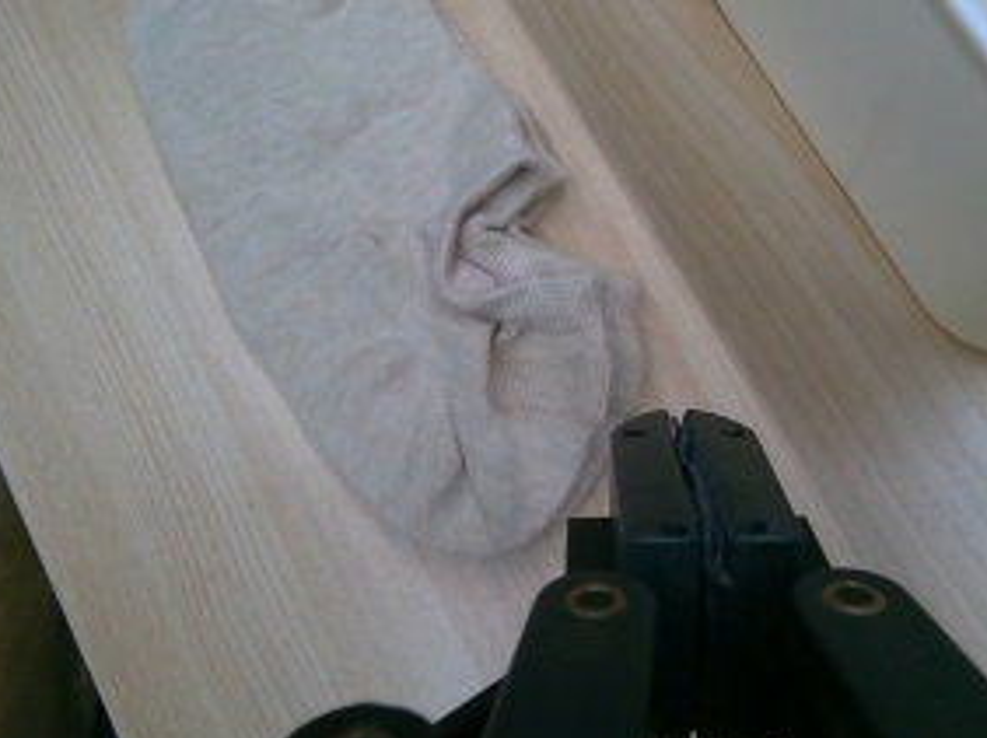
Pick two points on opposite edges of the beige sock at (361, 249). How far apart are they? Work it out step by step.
True span ≈ 8.7 cm
Edge pixels: (239, 331), (530, 137)
Span in pixels = √((530 - 239)² + (331 - 137)²) = 350 px
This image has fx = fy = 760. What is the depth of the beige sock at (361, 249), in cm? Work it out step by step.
Distance = focal length × true span / span in pixels = 760 × 8.7 / 350 = 18.9 cm
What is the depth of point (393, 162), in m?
0.192
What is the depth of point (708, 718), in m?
0.066
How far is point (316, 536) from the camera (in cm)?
18.0
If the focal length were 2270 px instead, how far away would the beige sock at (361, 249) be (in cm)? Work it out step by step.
Distance = focal length × true span / span in pixels = 2270 × 8.7 / 350 = 56.4 cm
